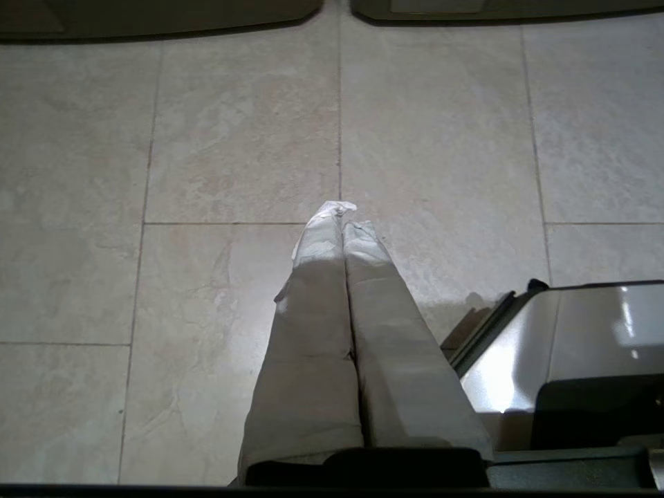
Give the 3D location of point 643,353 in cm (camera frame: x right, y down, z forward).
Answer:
(31.3, 10.6, 47.9)

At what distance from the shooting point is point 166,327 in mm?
728

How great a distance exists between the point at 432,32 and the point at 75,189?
0.719 meters

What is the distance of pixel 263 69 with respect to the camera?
848 millimetres

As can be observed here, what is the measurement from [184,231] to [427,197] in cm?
42.1

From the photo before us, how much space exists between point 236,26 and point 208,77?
111 millimetres

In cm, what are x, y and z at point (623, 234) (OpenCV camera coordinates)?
(47.5, -2.3, 77.7)

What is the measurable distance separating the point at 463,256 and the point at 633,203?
0.986ft

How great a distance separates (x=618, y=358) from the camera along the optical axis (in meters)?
0.477

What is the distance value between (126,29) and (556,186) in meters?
0.816

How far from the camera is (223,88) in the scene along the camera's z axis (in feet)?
2.747

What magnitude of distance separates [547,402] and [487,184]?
0.426 m

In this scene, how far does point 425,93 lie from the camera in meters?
0.839

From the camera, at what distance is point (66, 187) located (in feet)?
2.571

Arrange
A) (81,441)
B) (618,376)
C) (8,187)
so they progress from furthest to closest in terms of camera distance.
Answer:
(8,187) > (81,441) > (618,376)

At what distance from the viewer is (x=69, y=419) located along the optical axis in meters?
0.690

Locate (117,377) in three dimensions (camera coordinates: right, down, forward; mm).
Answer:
(-348, 208, 708)

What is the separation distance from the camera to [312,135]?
0.816 metres

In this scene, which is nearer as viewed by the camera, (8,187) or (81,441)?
(81,441)

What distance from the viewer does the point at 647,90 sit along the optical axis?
84.6cm

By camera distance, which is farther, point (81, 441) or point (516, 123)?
point (516, 123)

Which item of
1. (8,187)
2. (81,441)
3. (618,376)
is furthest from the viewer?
(8,187)

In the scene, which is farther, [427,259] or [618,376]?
[427,259]
